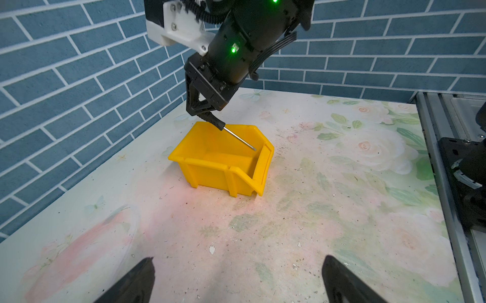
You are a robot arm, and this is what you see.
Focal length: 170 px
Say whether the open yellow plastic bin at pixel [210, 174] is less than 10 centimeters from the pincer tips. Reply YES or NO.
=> NO
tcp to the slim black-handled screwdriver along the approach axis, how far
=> 26.3 centimeters
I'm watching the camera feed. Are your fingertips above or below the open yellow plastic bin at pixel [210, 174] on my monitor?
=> Below
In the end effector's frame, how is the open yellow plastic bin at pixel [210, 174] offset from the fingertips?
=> Left: 4.7 centimeters, then down: 7.2 centimeters, then forward: 19.8 centimeters
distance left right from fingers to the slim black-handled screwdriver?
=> Right: 0.3 centimeters
